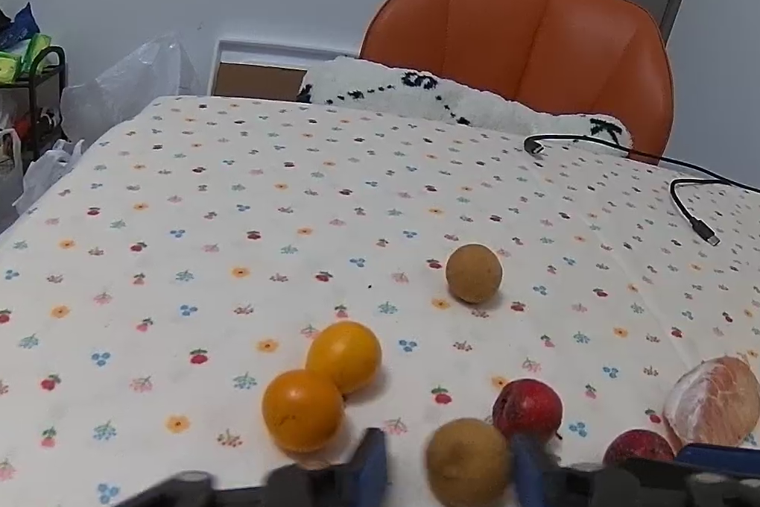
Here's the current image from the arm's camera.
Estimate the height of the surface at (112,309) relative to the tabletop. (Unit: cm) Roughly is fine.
Its height is 0 centimetres.
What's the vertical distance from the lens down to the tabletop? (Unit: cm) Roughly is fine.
The camera is at 14 centimetres.
